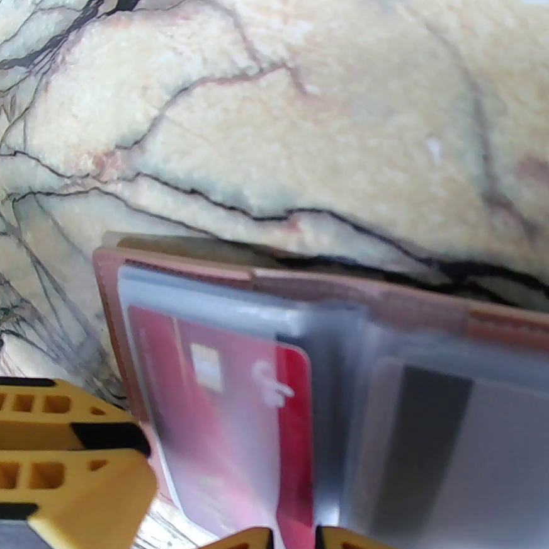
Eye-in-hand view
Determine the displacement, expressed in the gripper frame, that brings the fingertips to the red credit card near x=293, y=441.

It's 0.003m left, 0.018m up and 0.006m forward.

